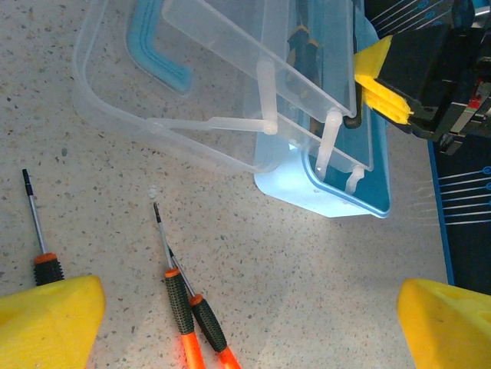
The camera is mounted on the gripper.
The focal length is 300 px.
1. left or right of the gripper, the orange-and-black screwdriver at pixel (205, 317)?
Left
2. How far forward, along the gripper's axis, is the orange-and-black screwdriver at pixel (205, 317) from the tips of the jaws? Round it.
8 cm
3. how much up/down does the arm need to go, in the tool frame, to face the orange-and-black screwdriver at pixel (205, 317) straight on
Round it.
12 cm down
